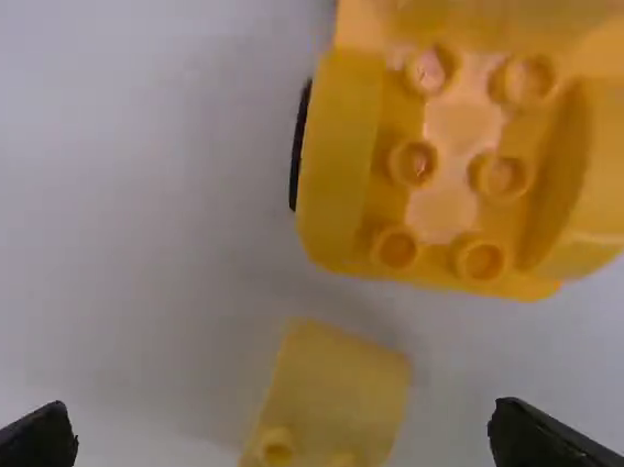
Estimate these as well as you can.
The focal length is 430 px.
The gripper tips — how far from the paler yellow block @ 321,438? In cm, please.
About 1.3 centimeters straight-line.
